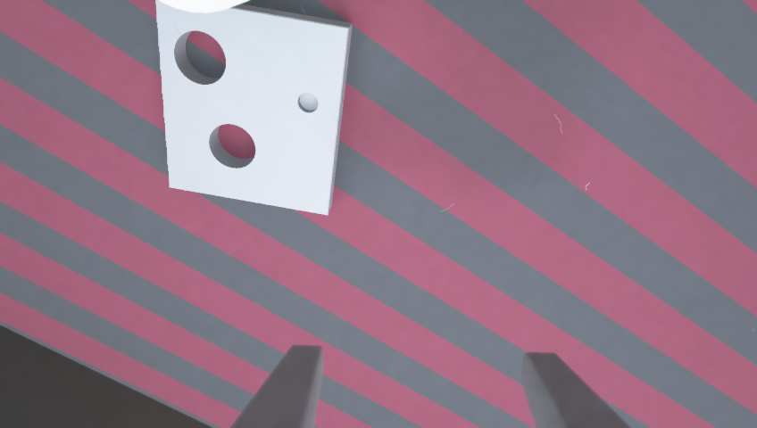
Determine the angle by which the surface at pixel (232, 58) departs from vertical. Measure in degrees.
90
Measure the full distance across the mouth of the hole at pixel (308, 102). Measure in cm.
1
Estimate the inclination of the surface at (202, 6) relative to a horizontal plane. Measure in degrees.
62
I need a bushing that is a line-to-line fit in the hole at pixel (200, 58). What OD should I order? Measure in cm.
3
